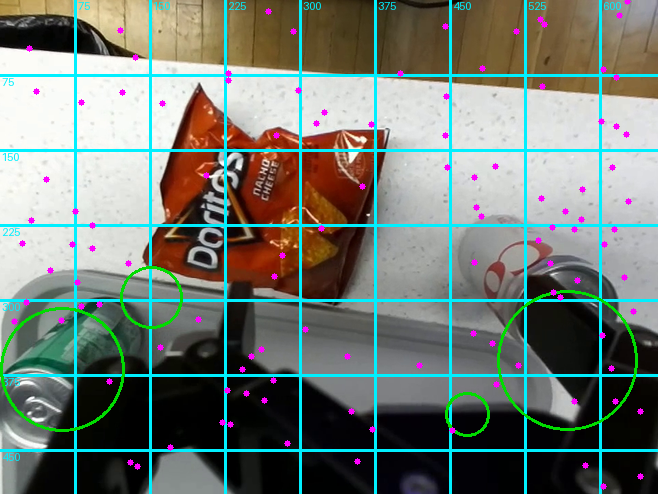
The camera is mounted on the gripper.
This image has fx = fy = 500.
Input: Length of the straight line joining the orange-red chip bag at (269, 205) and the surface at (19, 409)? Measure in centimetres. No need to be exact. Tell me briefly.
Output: That's roughly 18 centimeters.
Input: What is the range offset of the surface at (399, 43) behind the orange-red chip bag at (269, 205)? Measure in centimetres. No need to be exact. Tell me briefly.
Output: by 79 centimeters
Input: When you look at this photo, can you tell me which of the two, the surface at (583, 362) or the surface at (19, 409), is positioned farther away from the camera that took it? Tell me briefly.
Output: The surface at (19, 409) is the more distant one.
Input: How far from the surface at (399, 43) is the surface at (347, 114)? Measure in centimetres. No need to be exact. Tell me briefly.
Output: I'd say 84 centimeters.
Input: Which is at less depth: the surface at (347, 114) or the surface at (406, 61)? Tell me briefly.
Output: The surface at (347, 114) sits closer.
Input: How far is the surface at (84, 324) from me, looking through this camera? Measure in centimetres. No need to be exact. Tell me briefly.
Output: I'd say 33 centimeters.
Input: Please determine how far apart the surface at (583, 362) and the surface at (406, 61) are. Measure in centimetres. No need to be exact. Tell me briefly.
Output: ~107 centimeters
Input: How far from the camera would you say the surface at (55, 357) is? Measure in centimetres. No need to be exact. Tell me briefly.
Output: 29 centimeters or so.
